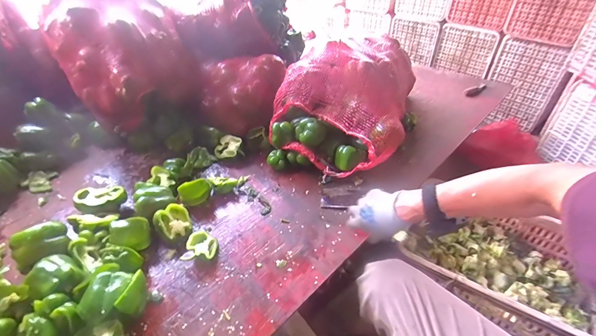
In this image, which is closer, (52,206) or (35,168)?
(52,206)

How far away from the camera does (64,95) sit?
1.137m

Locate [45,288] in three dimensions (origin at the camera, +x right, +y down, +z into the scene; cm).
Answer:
(-46.4, 22.0, 54.4)

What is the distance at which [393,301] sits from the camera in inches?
22.96

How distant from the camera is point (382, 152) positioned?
2.725 feet

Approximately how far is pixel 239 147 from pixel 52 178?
564 millimetres

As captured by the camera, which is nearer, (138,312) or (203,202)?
(138,312)

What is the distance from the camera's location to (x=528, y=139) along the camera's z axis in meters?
1.509

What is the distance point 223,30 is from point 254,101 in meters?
0.306

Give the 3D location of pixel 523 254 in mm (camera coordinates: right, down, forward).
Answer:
(759, 289, 997)

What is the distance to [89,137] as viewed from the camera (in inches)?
41.04

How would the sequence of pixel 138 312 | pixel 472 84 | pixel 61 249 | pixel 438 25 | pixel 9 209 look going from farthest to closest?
pixel 438 25 > pixel 472 84 > pixel 9 209 > pixel 61 249 > pixel 138 312

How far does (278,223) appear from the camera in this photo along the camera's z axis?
761mm

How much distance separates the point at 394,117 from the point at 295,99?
0.999ft

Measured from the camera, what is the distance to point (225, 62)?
3.369ft

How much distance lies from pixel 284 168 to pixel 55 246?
1.901 ft

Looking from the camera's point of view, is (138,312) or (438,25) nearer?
(138,312)

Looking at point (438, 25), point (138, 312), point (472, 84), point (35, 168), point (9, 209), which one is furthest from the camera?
point (438, 25)

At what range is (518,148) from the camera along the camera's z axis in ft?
4.972

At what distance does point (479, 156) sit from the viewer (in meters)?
1.625

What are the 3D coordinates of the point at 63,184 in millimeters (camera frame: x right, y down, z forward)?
(-693, 50, 878)

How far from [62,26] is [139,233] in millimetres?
657

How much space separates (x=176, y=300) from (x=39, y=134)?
755 millimetres
